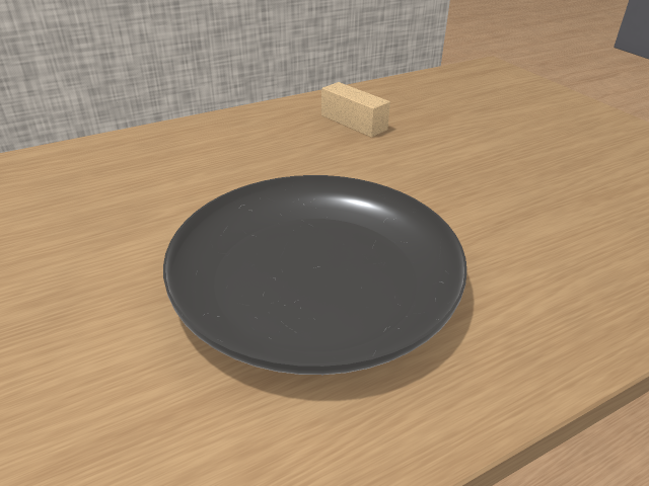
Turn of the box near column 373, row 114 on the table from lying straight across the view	45 degrees
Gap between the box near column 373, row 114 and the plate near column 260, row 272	154 millimetres
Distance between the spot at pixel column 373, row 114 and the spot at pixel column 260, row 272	290 millimetres
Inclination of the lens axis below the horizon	37 degrees
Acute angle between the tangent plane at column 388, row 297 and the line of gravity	90 degrees
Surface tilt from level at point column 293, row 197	32 degrees
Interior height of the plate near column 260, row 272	28 millimetres
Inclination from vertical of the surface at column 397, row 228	69 degrees
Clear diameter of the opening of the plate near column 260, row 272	239 millimetres
